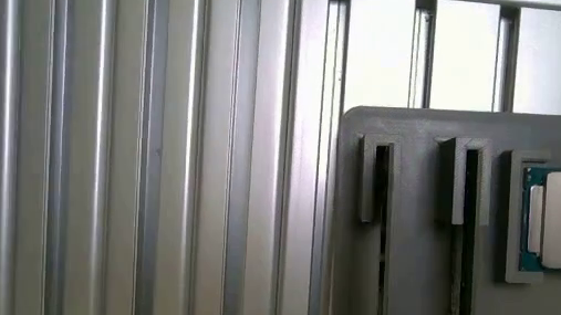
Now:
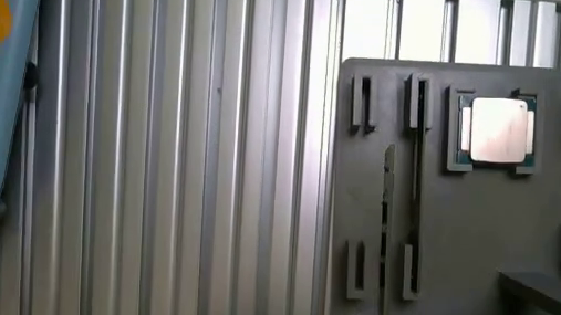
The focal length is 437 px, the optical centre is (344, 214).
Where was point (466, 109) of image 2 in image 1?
[536, 189]
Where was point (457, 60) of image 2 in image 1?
[517, 107]
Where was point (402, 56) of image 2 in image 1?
[434, 99]
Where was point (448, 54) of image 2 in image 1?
[503, 98]
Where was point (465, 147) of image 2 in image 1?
[533, 248]
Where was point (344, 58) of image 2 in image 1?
[348, 101]
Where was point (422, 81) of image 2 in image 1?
[471, 150]
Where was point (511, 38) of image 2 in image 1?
out of view
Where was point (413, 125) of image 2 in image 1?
[456, 220]
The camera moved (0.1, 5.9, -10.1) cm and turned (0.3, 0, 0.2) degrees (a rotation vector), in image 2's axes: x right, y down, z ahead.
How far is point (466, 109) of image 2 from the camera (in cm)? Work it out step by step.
Same point in image 1: (536, 189)
Lens distortion: small
Without the rotation = (536, 189) rotated by (-0.3, 0, -0.2) degrees = (536, 191)
Disparity in y = 191 - 109 = 82 px
Pixels from centre = 191 - 214 = -23 px
Depth = (focal length * move down - pixels from centre * move ahead) / disparity = (437 * 5.9 - (-23) * (-10.1)) / 82 = (2578.3 - 232.3) / 82 = 2346 / 82 = 28.6 cm
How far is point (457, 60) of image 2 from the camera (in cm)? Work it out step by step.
Same point in image 1: (517, 107)
Lens distortion: small
Without the rotation = (517, 107) rotated by (-0.3, 0, -0.2) degrees = (516, 109)
Disparity in x = 516 - 457 = 59 px
Pixels from centre = 516 - 344 = 172 px
Depth = (focal length * move right - pixels from centre * move ahead) / disparity = (437 * 0.1 - 172 * (-10.1)) / 59 = (43.7 - (-1737.2)) / 59 = 1780.9 / 59 = 30.2 cm
